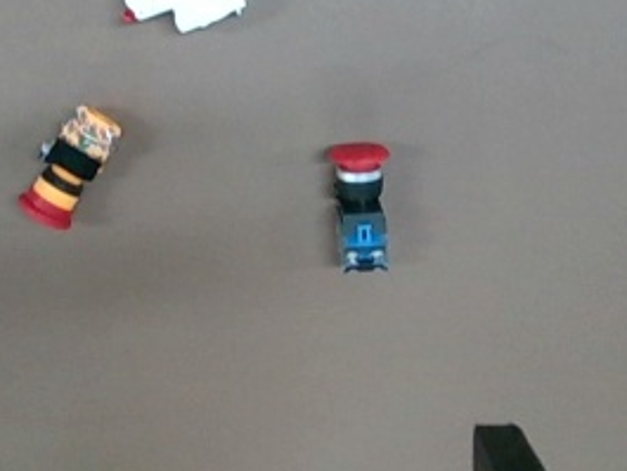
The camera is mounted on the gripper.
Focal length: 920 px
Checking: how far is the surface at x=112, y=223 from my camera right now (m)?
0.611
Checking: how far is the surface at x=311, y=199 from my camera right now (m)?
0.613
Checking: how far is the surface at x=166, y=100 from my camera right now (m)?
0.590
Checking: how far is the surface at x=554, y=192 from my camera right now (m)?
0.620
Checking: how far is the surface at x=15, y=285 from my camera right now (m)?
0.619
